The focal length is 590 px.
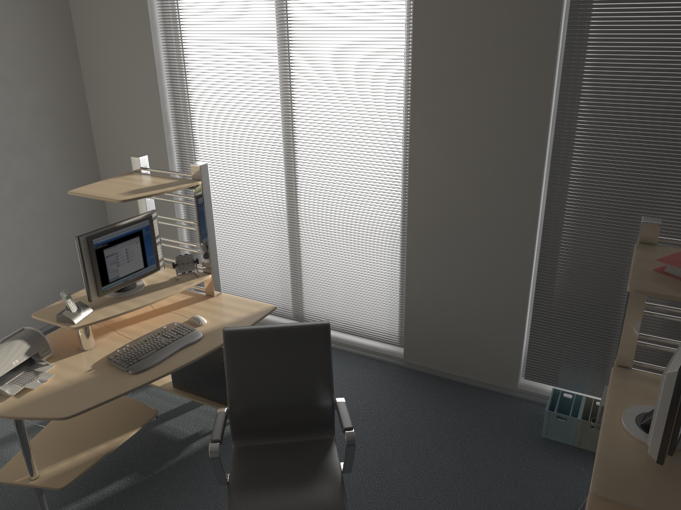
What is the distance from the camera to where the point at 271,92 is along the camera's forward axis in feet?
13.2

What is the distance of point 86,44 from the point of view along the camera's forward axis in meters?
4.58

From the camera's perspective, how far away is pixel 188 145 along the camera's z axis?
4.66m

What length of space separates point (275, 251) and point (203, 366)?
1212 mm

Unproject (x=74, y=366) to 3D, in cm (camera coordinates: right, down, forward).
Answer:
(-134, 56, 296)

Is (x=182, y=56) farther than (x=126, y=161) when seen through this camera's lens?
No

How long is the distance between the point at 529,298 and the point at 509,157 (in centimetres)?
92

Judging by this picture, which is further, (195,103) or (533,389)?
(195,103)

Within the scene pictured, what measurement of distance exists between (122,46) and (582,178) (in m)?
3.39

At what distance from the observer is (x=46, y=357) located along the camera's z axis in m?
2.99

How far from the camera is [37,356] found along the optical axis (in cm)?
298

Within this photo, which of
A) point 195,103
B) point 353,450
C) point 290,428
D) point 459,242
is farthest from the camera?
point 195,103

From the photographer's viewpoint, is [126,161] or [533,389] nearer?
[533,389]

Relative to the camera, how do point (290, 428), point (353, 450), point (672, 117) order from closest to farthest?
1. point (353, 450)
2. point (290, 428)
3. point (672, 117)

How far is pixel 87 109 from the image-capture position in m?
4.81

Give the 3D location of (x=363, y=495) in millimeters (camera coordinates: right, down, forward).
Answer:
(121, 1268, 3103)

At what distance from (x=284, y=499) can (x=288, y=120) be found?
8.33 feet

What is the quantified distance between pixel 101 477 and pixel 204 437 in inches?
23.3

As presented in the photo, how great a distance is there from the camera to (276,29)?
3.95 m

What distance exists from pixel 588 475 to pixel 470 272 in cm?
132

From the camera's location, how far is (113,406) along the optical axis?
3.39 m

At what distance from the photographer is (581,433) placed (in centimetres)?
337

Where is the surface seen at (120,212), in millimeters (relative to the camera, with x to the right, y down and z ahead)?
(-1898, -364, 5079)
